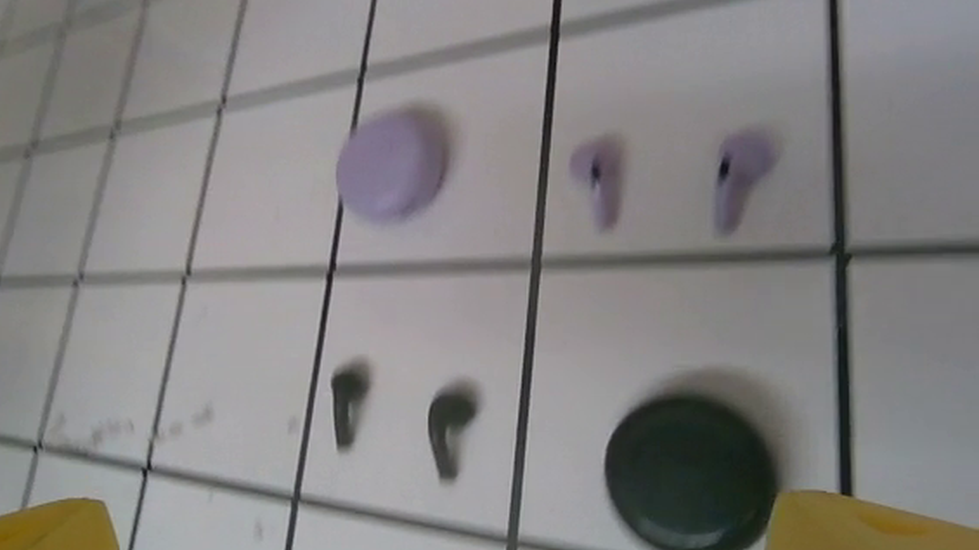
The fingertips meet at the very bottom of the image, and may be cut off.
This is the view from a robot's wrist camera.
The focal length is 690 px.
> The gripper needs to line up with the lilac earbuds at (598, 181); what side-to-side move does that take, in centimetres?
Right 6.1 centimetres.
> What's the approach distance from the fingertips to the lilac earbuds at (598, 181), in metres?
0.173 metres.
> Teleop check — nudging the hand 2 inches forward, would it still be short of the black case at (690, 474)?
Yep.
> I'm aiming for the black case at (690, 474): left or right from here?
Right.
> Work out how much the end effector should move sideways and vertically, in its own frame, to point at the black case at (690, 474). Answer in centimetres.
Right 7.4 centimetres, then down 6.6 centimetres.
